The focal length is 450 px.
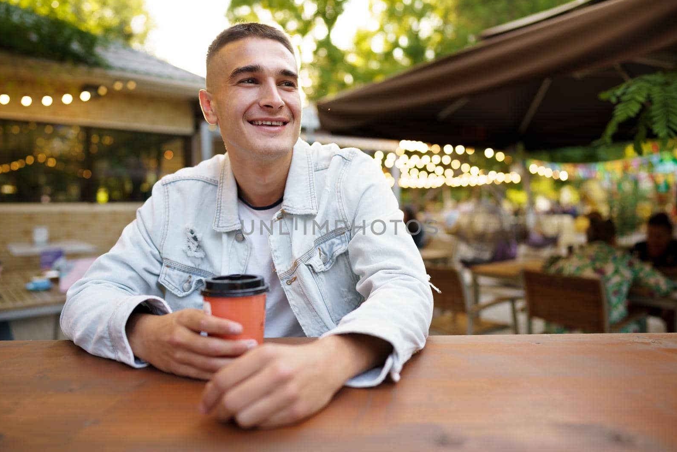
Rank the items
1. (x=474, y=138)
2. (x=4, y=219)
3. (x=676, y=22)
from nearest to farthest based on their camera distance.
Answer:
1. (x=676, y=22)
2. (x=474, y=138)
3. (x=4, y=219)

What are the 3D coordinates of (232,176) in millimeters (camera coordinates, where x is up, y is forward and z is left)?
(170, 1551, 367)

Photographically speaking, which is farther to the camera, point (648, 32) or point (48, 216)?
point (48, 216)

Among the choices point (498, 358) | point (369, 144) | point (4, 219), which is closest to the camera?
point (498, 358)

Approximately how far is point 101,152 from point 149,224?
7.90 m

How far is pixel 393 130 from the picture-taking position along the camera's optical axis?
4.11 m

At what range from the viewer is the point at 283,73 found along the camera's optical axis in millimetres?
1373

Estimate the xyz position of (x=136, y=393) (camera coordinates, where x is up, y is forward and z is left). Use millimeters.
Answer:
(-310, 832, 376)

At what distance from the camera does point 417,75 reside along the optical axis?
275 centimetres

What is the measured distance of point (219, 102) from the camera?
1.46 m

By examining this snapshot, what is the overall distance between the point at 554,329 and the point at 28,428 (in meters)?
3.54

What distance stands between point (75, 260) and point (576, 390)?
3.99 meters

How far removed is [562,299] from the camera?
3.16 metres

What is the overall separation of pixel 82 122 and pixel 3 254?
2571mm

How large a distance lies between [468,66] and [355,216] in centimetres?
146

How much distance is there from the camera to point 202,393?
2.66 ft

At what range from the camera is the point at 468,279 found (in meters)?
8.63

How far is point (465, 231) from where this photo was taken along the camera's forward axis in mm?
12185

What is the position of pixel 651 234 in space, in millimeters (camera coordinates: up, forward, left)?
(-81, 4371, -3048)

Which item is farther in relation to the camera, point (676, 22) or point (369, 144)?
point (369, 144)

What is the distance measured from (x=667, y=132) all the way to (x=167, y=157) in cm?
868

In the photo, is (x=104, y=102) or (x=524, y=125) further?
(x=104, y=102)

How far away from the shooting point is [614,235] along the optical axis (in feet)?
12.6
